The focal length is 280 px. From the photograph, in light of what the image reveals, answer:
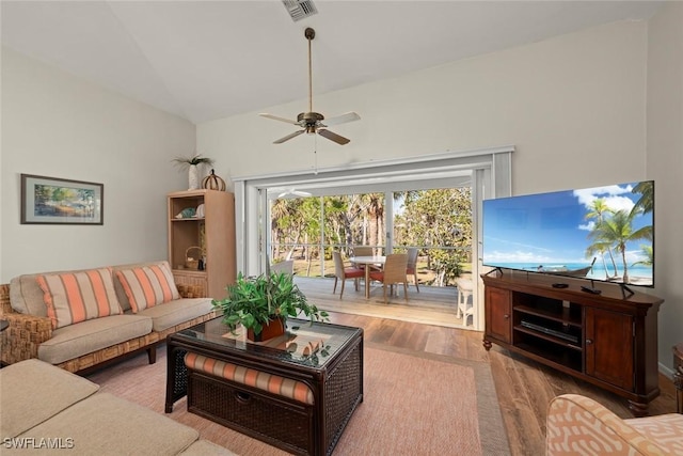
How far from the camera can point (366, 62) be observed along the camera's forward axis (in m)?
3.24

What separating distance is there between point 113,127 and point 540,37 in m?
4.97

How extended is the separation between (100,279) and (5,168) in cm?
144

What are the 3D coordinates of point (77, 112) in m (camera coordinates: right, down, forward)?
(-3.06, -1.34, 3.26)

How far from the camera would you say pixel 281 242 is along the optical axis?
6773 millimetres

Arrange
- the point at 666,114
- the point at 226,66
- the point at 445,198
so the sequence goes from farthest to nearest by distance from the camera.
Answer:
1. the point at 445,198
2. the point at 226,66
3. the point at 666,114

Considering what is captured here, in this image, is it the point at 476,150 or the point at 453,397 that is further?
the point at 476,150

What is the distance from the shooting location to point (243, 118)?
4348mm

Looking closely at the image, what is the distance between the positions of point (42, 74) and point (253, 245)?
9.81ft

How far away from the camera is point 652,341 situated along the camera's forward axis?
5.97ft

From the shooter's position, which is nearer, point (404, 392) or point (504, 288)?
point (404, 392)

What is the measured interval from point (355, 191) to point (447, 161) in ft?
9.77

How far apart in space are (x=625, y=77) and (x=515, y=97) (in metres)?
0.83

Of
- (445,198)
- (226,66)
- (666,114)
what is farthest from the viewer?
(445,198)

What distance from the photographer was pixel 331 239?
21.1 feet

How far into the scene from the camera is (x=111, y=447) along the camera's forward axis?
3.13 ft

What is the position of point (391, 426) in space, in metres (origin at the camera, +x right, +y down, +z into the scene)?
(0.30, 1.20, 1.70)

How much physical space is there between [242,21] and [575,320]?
405 centimetres

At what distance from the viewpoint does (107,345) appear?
2.18 metres

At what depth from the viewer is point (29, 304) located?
7.36 ft

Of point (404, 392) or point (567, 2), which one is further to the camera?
point (567, 2)

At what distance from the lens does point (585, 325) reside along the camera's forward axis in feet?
6.59

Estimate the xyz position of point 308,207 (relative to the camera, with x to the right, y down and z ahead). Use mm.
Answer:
(-773, -481, 6672)
